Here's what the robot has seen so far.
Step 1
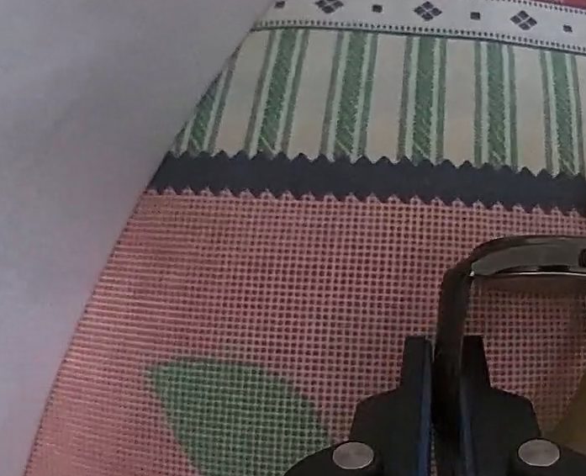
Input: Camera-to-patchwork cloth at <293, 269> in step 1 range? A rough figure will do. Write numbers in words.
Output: Fourteen centimetres.
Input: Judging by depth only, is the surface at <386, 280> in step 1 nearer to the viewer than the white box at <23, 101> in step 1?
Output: No.
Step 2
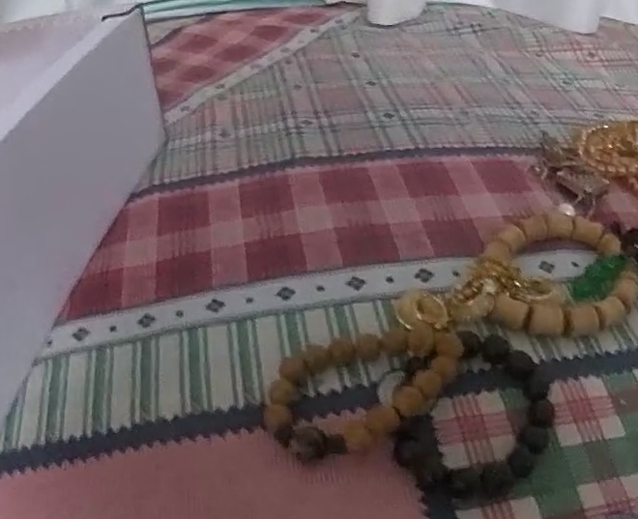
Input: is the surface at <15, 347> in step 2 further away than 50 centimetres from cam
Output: No.
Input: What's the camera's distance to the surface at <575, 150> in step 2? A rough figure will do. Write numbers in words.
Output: Thirty-seven centimetres.
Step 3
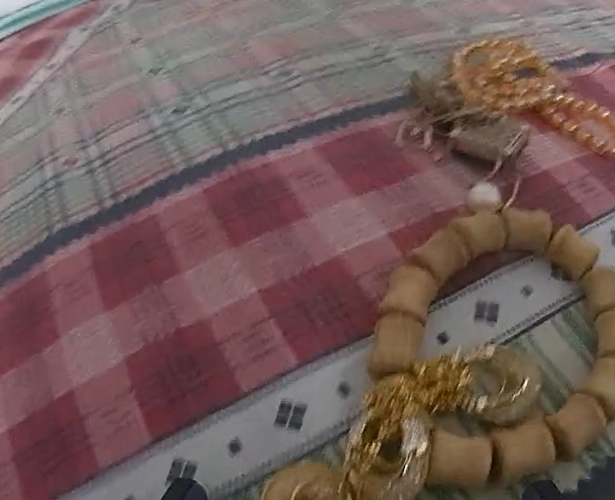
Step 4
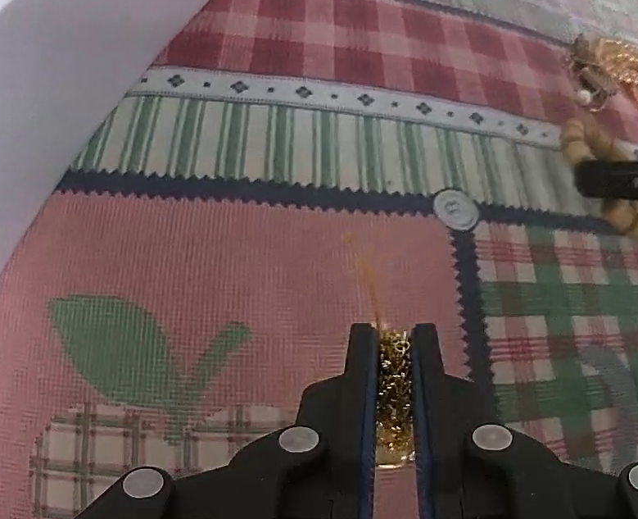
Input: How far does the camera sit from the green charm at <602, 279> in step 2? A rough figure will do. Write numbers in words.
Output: Twenty-eight centimetres.
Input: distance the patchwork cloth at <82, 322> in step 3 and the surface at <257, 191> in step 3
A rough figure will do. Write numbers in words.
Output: Eight centimetres.
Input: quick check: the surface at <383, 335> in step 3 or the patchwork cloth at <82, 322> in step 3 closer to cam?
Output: The surface at <383, 335> in step 3.
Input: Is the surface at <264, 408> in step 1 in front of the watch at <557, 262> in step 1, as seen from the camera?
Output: No.
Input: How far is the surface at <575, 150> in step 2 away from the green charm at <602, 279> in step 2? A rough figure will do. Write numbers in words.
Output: Thirteen centimetres.
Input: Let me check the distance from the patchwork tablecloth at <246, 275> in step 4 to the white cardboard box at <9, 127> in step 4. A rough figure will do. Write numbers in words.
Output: Eleven centimetres.
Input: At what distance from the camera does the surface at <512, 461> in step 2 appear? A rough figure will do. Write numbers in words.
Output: Twenty-one centimetres.
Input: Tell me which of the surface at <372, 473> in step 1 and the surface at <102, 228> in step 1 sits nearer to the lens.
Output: The surface at <372, 473> in step 1.
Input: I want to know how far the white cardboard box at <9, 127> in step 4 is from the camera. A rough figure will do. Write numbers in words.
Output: Fifteen centimetres.
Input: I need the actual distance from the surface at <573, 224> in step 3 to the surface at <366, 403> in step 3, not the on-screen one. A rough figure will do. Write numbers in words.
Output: Ten centimetres.
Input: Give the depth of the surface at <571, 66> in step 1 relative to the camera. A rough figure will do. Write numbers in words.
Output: Fifteen centimetres.
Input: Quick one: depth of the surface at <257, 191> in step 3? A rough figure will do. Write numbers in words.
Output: Eighteen centimetres.
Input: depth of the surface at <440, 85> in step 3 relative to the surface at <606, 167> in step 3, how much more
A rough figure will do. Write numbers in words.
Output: Four centimetres.
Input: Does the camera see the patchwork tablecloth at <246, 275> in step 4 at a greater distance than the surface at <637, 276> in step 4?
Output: No.
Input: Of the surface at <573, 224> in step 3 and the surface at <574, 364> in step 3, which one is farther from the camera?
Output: The surface at <573, 224> in step 3.
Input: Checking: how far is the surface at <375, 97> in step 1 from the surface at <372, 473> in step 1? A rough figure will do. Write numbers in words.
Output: Eleven centimetres.
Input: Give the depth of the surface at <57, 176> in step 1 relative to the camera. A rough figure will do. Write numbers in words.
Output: Eleven centimetres.
